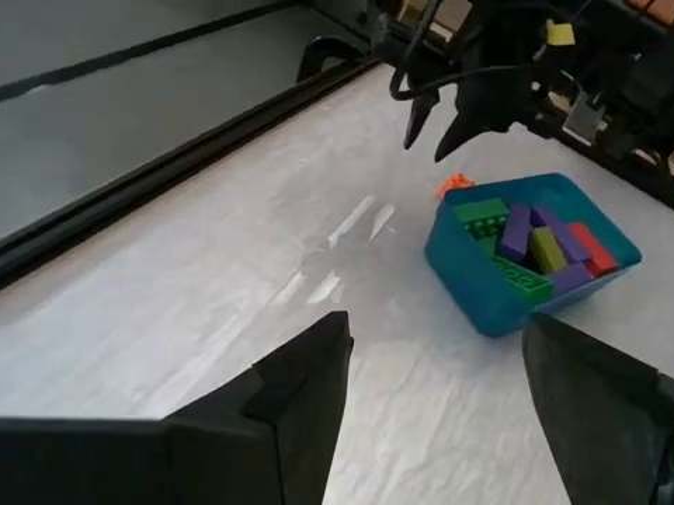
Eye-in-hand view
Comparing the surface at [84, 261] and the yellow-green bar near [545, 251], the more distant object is the yellow-green bar near [545, 251].
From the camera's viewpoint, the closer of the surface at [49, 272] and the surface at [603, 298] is the surface at [49, 272].
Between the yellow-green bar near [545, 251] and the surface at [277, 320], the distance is 0.26m.
